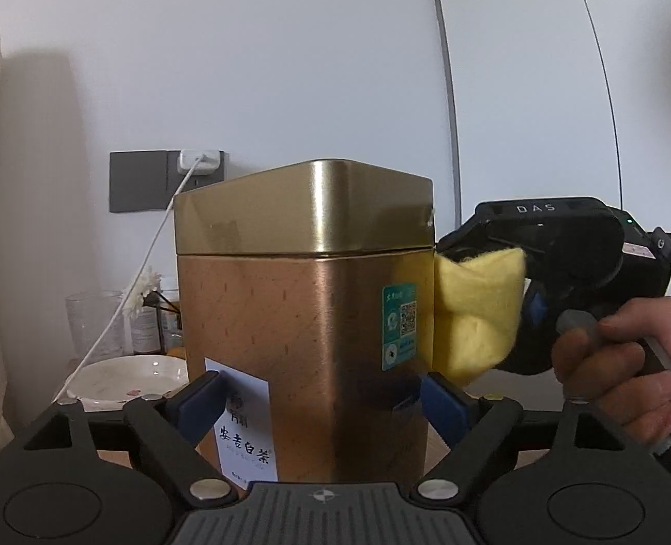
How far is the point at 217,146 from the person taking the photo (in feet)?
1.713

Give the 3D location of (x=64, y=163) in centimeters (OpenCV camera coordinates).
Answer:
(-37.2, -15.4, 42.9)

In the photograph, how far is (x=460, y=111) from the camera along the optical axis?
694 millimetres

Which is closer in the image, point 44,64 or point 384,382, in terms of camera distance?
point 384,382

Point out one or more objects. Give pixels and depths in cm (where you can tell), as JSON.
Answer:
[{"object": "white dish", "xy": [126, 377], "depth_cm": 35.5}, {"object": "glass", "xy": [93, 321]}, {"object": "wall socket", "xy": [168, 180], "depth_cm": 49.3}]

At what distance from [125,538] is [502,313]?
0.145 meters

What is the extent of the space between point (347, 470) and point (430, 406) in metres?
0.035

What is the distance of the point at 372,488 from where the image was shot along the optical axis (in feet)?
0.199

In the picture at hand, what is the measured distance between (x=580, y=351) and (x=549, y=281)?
37 millimetres

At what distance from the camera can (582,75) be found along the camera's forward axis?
0.479m

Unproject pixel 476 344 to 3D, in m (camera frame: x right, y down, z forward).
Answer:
(0.057, 0.028, 0.148)

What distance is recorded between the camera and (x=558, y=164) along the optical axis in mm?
553

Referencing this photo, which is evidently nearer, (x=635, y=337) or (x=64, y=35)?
(x=635, y=337)

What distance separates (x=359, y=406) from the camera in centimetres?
11.1

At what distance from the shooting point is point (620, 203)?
1.522ft

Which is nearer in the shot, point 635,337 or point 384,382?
point 384,382

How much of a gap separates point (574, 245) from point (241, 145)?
0.492m

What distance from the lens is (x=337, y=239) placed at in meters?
0.103
